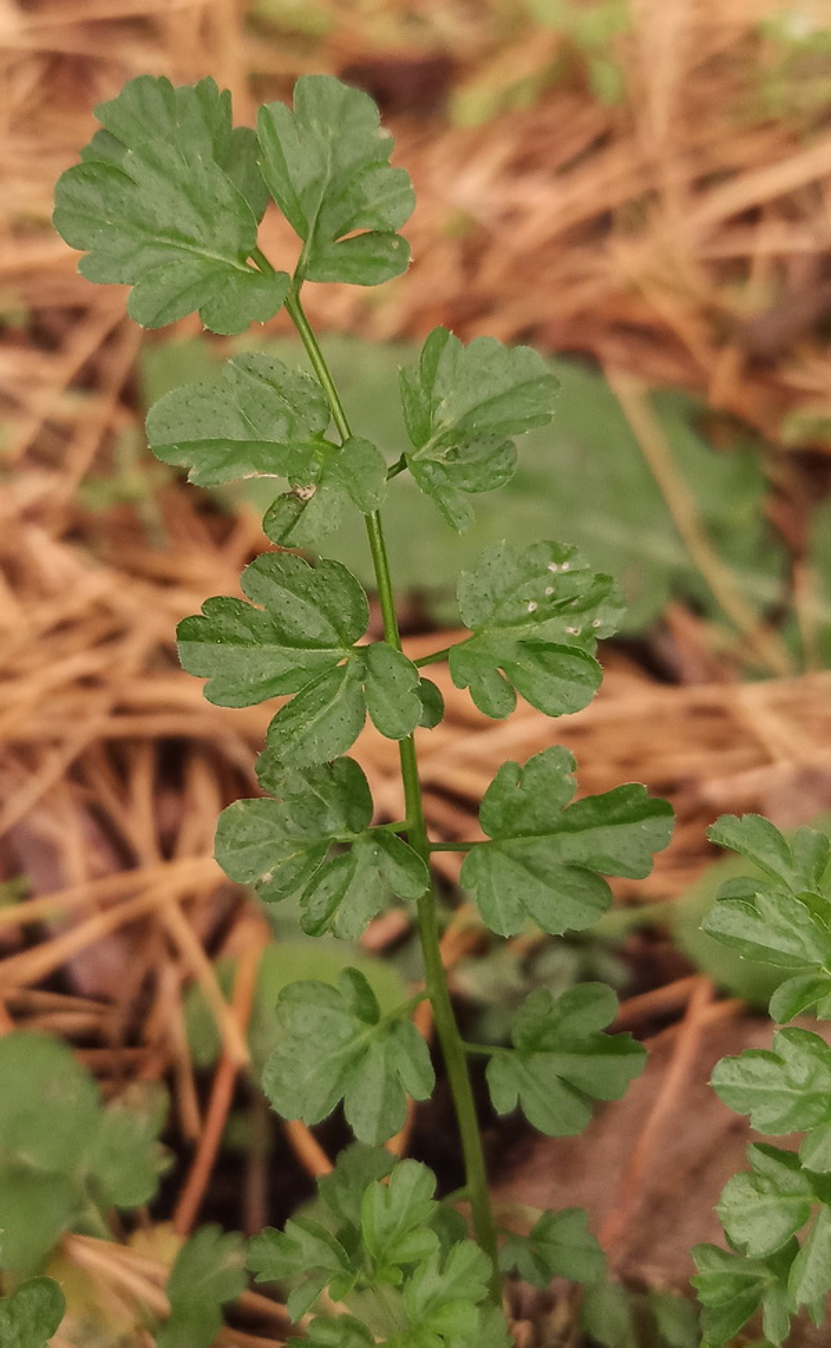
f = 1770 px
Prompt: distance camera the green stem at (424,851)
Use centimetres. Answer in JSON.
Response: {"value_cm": 12.5}

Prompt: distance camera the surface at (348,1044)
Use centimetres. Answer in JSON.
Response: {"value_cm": 12.6}

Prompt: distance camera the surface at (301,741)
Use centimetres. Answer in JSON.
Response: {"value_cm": 11.6}

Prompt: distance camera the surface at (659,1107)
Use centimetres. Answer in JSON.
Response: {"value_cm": 16.3}

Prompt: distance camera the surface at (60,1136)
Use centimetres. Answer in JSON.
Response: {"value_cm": 15.1}

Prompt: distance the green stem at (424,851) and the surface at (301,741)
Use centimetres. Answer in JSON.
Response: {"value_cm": 1.5}

